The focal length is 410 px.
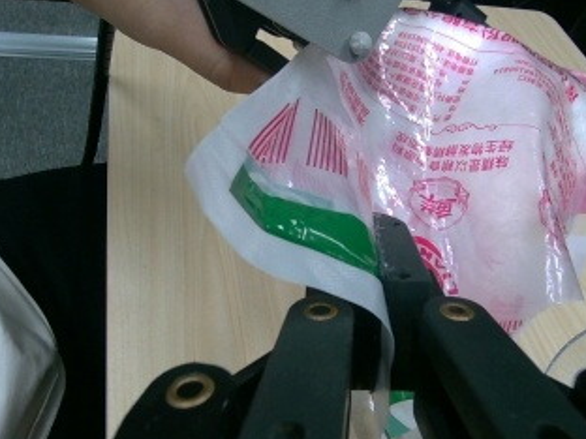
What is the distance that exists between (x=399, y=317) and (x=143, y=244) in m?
0.246

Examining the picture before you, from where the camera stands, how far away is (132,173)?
1.052 ft

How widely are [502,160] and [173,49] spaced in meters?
0.136

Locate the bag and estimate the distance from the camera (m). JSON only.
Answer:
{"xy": [479, 154], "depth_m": 0.136}

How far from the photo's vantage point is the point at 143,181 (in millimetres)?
319

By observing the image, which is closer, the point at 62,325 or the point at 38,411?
the point at 38,411

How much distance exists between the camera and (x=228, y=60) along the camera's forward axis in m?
0.167

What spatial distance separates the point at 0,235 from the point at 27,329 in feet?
0.317

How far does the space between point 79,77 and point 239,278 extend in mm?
1183

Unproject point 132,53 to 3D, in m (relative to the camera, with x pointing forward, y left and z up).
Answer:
(0.389, 0.146, 0.153)

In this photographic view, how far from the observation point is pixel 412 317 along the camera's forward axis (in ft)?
0.258

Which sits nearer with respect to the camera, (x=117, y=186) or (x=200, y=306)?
(x=200, y=306)

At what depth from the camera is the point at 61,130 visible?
3.659 feet

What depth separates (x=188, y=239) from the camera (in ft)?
0.981

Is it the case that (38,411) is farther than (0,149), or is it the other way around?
(0,149)

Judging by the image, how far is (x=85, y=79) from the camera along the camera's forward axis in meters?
1.221

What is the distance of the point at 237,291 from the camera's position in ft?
0.929

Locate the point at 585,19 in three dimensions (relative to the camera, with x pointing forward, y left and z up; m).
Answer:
(1.264, -0.969, 0.665)
